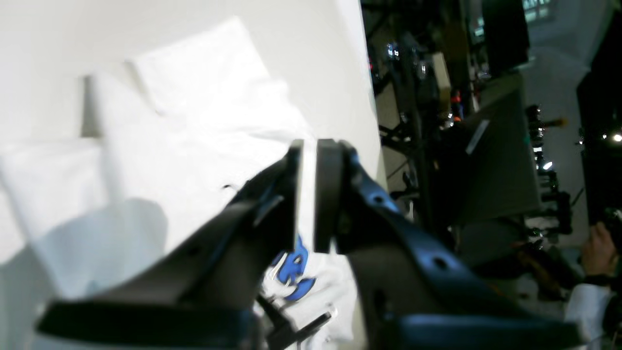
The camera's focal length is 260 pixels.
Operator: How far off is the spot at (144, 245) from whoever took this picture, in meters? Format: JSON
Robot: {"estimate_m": 0.242}
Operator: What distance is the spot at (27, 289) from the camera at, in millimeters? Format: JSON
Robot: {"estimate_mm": 183}
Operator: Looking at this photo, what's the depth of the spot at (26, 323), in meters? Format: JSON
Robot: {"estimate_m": 0.179}
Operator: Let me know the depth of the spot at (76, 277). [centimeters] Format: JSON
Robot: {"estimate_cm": 20.2}
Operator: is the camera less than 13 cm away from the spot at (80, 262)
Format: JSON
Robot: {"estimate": false}
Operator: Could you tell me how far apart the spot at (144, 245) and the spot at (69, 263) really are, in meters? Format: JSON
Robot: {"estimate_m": 0.053}
